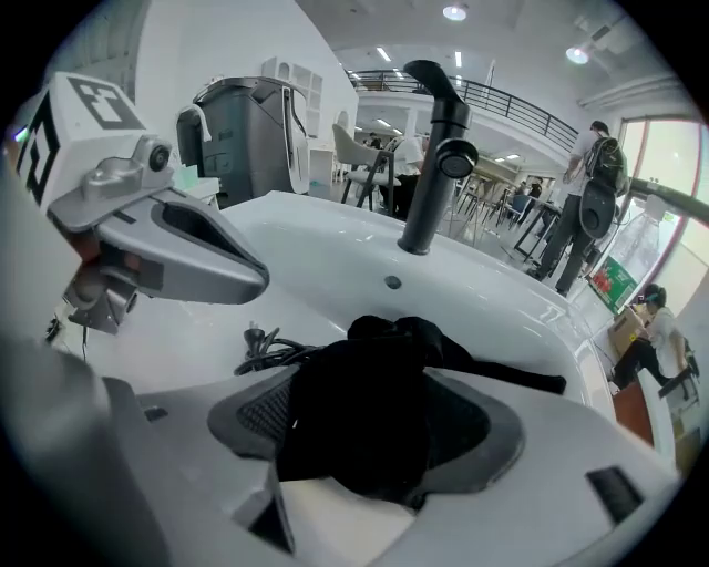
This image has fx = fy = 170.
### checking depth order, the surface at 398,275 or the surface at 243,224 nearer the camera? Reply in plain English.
Of the two, the surface at 398,275 and the surface at 243,224, the one nearest the camera is the surface at 398,275.

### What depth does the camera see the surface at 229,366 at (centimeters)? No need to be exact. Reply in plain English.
From where the picture was taken, the surface at 229,366 is about 18 cm away.

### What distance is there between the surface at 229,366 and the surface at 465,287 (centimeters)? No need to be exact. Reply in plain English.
The direct distance between the surface at 229,366 and the surface at 465,287 works out to 32 cm.

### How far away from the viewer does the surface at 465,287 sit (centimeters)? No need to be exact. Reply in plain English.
The distance between the lens and the surface at 465,287 is 18 cm.

